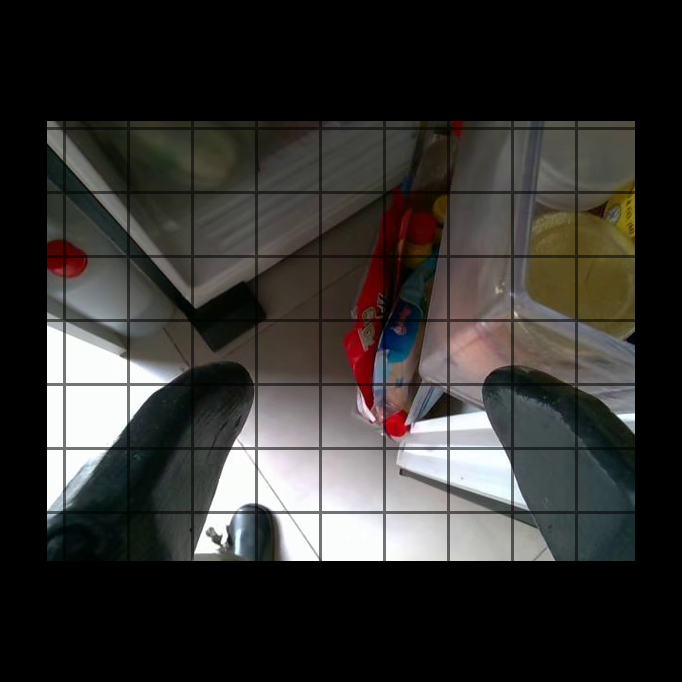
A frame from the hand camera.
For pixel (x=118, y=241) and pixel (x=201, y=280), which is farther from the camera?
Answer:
pixel (x=201, y=280)
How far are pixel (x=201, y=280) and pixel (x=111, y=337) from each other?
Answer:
6.8 in
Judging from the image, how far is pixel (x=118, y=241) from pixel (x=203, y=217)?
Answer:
7.8 in
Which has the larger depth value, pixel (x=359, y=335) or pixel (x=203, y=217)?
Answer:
pixel (x=203, y=217)
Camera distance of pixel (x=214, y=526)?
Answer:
24.0 in
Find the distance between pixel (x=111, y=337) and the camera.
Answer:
24.0 in
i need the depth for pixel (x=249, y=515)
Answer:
23.5 in
